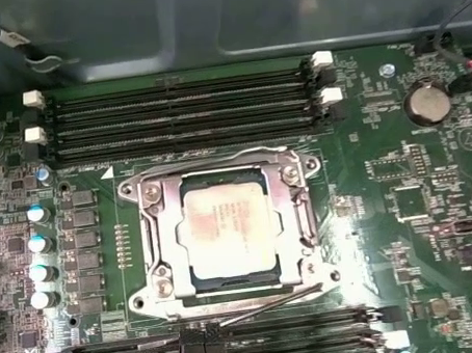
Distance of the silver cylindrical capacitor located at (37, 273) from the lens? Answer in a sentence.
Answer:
I'd say 0.192 meters.
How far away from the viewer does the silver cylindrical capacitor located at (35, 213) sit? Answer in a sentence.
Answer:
The depth is 0.200 meters.
